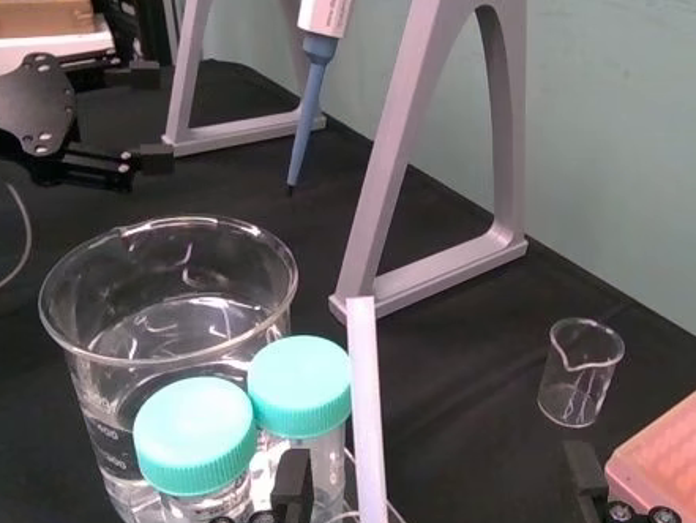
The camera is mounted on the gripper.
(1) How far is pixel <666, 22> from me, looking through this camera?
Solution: 59.4 centimeters
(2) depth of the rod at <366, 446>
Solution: 15.3 centimeters
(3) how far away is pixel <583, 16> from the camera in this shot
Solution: 67.0 centimeters
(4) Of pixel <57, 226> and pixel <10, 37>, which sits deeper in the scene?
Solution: pixel <10, 37>
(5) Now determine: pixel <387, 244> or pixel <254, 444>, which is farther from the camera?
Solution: pixel <387, 244>
